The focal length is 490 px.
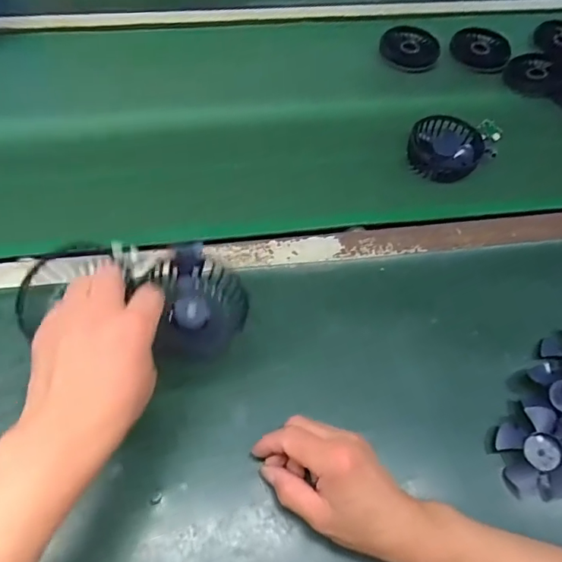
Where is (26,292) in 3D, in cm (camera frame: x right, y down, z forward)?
(-19.9, 0.9, 38.5)

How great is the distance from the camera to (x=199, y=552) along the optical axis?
375 mm

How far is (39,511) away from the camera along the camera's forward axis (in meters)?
0.266

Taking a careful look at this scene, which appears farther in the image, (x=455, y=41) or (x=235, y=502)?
(x=455, y=41)

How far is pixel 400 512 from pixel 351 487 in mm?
38

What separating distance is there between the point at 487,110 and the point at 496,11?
0.945 ft

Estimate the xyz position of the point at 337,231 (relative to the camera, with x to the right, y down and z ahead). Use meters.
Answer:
(0.063, -0.056, 0.549)

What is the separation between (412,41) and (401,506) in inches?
25.72

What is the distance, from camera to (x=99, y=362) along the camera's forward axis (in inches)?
11.91

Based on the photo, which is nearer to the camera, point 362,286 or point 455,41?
point 362,286

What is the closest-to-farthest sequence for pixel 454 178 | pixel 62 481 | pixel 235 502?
1. pixel 62 481
2. pixel 235 502
3. pixel 454 178

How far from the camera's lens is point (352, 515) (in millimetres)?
349

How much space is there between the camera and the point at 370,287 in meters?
0.518

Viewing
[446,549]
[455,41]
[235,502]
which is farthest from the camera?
[455,41]

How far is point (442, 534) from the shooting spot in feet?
1.124

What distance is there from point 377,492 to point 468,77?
0.584 meters

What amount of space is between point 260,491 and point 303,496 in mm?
56

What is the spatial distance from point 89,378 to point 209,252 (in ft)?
0.791

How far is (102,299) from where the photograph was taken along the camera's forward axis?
0.325 meters

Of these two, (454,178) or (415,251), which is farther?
(454,178)

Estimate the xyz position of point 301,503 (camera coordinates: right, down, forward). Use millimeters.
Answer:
(15, 165, 364)

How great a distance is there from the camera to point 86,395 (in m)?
0.294

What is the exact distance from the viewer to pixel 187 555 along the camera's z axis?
0.374 metres
